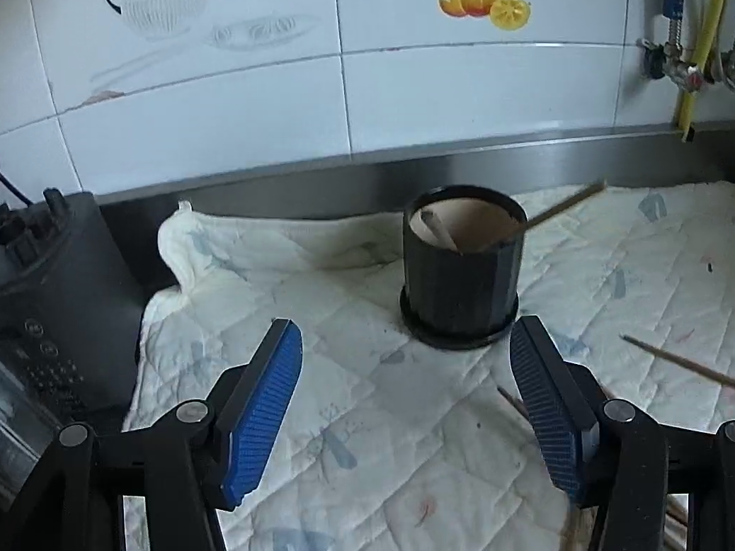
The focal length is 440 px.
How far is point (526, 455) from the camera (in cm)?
28.0
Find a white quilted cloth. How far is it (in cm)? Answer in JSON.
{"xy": [406, 506], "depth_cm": 25.3}
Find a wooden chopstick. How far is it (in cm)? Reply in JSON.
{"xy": [670, 356], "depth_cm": 33.9}
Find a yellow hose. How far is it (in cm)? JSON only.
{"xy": [681, 123], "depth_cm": 51.0}
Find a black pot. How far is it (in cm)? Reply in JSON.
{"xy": [457, 299], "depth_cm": 35.1}
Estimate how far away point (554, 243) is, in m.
0.492
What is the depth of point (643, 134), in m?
0.492
